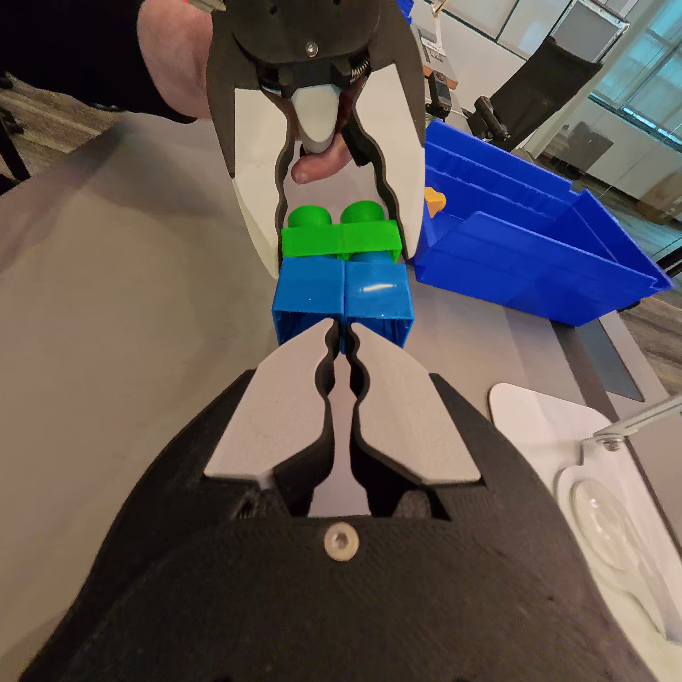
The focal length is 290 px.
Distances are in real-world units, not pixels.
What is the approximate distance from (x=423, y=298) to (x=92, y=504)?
0.314 m

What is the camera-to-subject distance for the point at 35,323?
0.590 feet

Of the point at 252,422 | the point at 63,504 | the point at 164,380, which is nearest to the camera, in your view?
the point at 252,422

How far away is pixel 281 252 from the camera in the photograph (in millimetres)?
160

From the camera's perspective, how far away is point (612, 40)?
47.29 inches

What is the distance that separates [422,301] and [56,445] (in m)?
0.315

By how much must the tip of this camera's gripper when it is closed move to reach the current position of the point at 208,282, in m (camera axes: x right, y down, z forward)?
(-0.112, -0.042, 0.095)

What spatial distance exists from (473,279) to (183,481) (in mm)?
343

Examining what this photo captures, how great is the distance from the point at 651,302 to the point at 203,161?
3.895m

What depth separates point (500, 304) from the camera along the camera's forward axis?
374 millimetres

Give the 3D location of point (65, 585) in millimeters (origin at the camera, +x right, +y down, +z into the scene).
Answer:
(-123, 109, 127)

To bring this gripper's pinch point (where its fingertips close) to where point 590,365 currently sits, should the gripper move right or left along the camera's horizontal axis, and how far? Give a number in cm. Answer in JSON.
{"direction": "right", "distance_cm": 32.1}

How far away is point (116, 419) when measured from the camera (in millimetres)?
167

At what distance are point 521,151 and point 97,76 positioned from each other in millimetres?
5582

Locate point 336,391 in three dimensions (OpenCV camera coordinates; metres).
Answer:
(-0.004, 0.040, 0.226)

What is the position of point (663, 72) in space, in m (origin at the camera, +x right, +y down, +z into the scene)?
(4.071, -3.385, 3.614)

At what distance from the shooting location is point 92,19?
0.692ft

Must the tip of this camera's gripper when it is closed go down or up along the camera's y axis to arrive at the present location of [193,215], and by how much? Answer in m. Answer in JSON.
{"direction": "up", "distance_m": 0.115}

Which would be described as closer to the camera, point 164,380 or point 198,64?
point 164,380

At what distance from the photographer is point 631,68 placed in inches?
141.98

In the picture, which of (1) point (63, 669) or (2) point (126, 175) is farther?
(2) point (126, 175)

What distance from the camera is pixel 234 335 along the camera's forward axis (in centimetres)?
22.2

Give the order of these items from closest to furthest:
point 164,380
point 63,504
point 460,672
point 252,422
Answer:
1. point 460,672
2. point 252,422
3. point 63,504
4. point 164,380

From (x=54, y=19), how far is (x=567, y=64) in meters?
1.318

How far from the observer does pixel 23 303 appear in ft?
0.602

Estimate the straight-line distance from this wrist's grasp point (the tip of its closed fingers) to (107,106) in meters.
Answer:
0.337

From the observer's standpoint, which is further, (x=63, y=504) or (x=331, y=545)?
(x=63, y=504)
